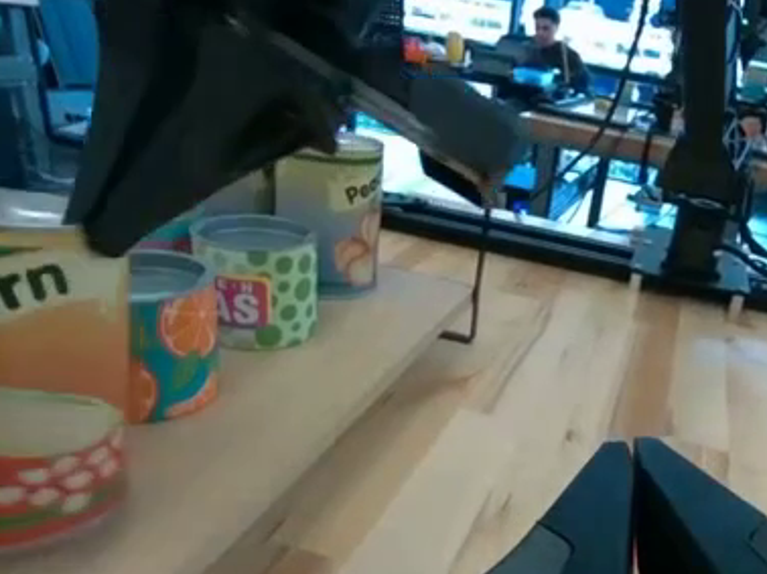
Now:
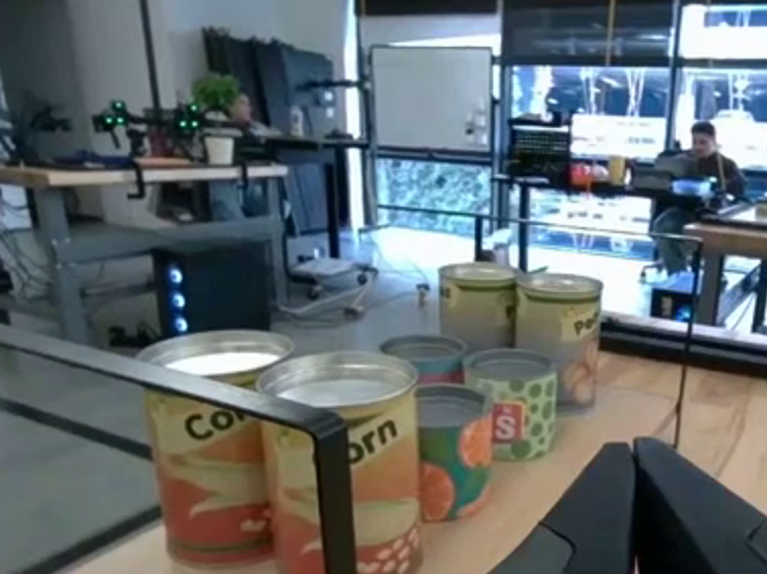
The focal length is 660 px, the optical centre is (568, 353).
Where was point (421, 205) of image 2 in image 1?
hidden
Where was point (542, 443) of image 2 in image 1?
[298, 329]
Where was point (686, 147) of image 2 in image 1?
[530, 33]
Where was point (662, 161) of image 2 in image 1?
[504, 45]
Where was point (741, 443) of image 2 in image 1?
[545, 336]
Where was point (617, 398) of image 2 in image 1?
[404, 282]
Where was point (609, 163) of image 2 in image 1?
[447, 41]
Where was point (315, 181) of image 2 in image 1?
[86, 22]
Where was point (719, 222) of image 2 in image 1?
[554, 112]
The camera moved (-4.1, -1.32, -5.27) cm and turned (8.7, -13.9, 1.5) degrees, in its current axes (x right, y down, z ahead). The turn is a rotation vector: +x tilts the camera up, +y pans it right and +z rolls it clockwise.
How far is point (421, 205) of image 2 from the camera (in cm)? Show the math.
Match in image 1: hidden, so can't triangulate
Estimated depth ≈ 458.8 cm
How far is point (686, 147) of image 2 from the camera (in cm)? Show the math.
Match in image 1: (530, 33)
Lens distortion: small
Corrected for the turn = (530, 33) rotated by (-8.7, 13.9, -1.5) degrees = (683, 145)
Shift in x = 683 − 686 = -3 px, too small to triangulate
Estimated depth ≈ 380.5 cm
